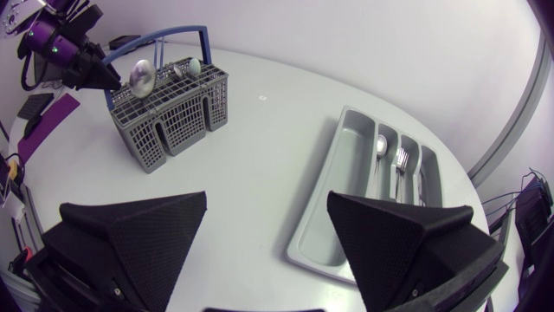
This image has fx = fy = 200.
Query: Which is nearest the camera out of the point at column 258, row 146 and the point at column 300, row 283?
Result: the point at column 300, row 283
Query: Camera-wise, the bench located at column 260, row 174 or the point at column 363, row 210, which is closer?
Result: the point at column 363, row 210
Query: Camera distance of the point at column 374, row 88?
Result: 24.8in
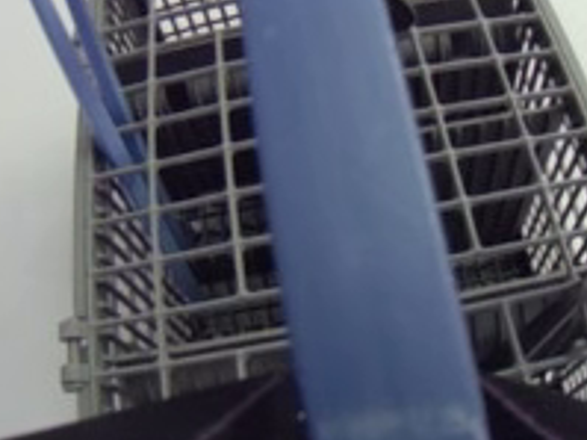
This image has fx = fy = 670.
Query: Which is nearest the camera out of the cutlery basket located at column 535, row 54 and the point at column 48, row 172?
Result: the cutlery basket located at column 535, row 54
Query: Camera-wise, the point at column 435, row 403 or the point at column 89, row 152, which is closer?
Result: the point at column 435, row 403
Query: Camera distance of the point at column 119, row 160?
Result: 7.4in
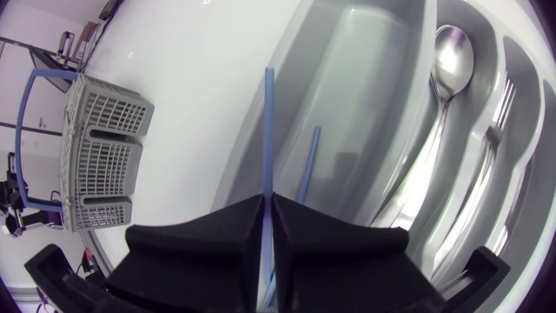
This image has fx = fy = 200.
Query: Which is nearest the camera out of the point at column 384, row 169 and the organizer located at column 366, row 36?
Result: the point at column 384, row 169
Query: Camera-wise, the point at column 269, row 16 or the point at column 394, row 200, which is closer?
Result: the point at column 394, row 200
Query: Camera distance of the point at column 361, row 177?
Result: 5.0in
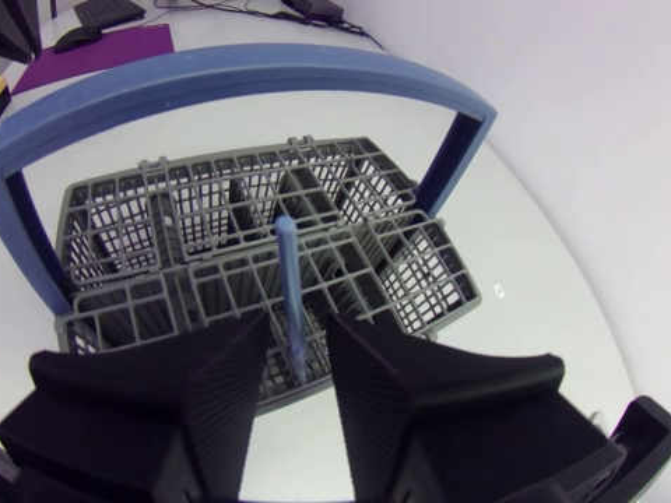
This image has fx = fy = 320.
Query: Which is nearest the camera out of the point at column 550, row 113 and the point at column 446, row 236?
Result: the point at column 446, row 236
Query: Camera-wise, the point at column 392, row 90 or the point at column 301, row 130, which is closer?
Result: the point at column 392, row 90
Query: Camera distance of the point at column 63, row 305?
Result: 3.8in
